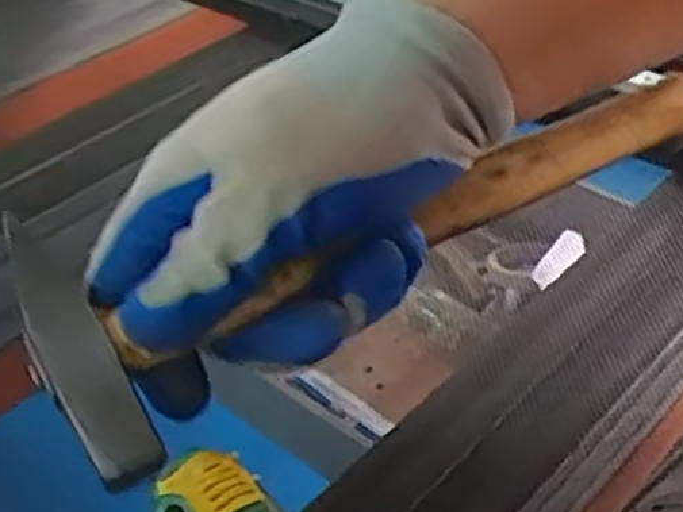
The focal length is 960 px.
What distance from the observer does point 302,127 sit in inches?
10.75

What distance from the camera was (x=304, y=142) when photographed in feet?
0.89

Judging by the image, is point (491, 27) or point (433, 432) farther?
point (433, 432)

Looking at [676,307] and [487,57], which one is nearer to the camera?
[487,57]

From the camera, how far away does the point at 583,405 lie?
0.37m

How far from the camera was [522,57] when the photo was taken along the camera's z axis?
0.30 metres

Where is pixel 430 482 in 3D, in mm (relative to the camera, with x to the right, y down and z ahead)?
(32, 83, 349)

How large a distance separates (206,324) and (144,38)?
0.48 metres

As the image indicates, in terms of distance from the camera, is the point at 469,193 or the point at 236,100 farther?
the point at 469,193

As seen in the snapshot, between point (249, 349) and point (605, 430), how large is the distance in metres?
0.16

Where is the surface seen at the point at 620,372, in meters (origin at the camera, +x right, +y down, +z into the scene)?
(0.114, 0.048, 0.386)

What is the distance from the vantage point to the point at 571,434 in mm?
363

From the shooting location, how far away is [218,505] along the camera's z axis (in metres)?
0.26

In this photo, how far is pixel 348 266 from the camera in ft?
0.99

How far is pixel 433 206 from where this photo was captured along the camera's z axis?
12.65 inches

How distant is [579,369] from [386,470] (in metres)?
0.10

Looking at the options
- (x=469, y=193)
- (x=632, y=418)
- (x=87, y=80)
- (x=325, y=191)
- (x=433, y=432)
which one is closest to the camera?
(x=325, y=191)

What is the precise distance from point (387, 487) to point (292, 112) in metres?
0.14

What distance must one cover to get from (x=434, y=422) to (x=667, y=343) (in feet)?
0.37

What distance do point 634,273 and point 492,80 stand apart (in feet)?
0.56

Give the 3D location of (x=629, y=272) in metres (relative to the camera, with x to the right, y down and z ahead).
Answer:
(0.131, 0.007, 0.429)

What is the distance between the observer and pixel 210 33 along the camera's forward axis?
0.73 metres

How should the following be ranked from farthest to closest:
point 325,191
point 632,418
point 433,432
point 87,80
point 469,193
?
1. point 87,80
2. point 632,418
3. point 433,432
4. point 469,193
5. point 325,191
